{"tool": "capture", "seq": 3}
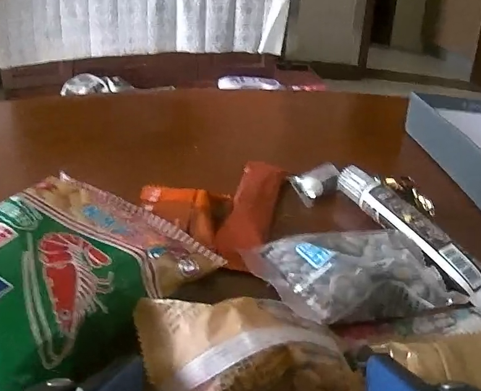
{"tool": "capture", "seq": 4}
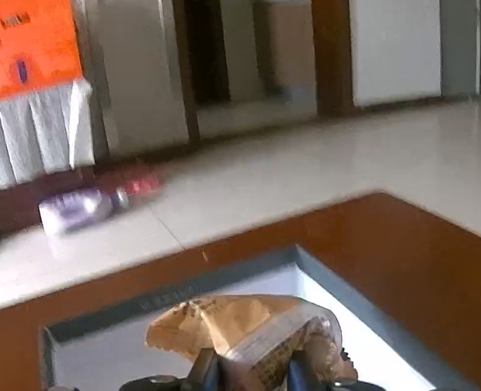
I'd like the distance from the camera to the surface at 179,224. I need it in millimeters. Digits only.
1442
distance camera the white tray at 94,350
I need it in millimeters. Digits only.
235
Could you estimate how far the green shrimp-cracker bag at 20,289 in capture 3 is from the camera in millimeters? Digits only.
159
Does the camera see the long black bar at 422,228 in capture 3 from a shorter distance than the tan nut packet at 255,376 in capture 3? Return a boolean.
false
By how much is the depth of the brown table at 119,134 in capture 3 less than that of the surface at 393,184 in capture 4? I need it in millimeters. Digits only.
1196
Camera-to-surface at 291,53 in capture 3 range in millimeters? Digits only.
2094
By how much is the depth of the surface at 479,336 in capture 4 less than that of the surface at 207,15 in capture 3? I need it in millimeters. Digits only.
1385
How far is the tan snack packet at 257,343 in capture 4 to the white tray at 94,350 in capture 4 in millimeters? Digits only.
143
